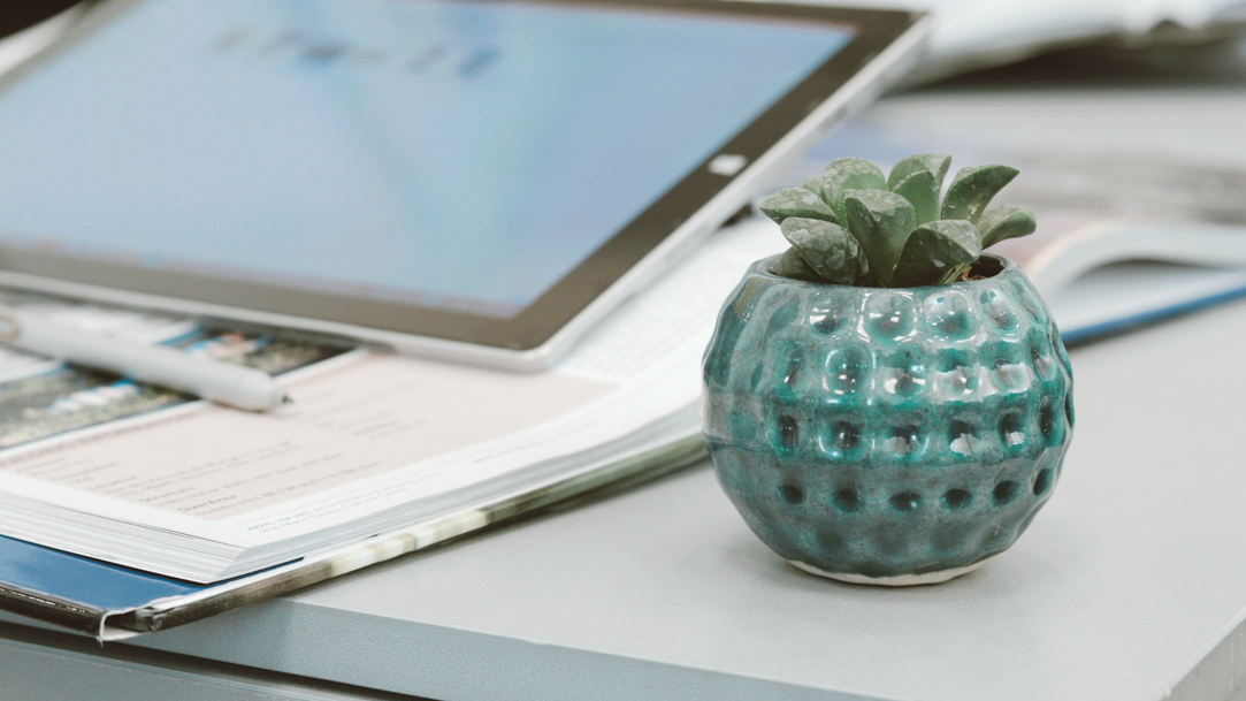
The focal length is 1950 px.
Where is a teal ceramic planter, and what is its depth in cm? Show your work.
Location: (888, 420)
Endpoints: (702, 418), (1070, 423)
Size in pixels = √((1070 − 702)² + (423 − 418)²) = 368 px
Physical size ≈ 8.6 cm
Depth = focal length × physical size / size in pixels = 1950 × 8.6 / 368 = 45.6 cm
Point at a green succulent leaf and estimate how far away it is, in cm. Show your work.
Location: (880, 227)
Endpoints: (871, 190), (892, 286)
Size in pixels = √((892 − 871)² + (286 − 190)²) = 98 px
Physical size ≈ 2.2 cm
Depth = focal length × physical size / size in pixels = 1950 × 2.2 / 98 = 43.8 cm
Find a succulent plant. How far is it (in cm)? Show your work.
Location: (892, 221)
Endpoints: (782, 231), (1032, 213)
Size in pixels = √((1032 − 782)² + (231 − 213)²) = 251 px
Physical size ≈ 5.8 cm
Depth = focal length × physical size / size in pixels = 1950 × 5.8 / 251 = 45.1 cm
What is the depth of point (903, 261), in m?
0.455
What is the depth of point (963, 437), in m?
0.449
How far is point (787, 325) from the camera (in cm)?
45.7
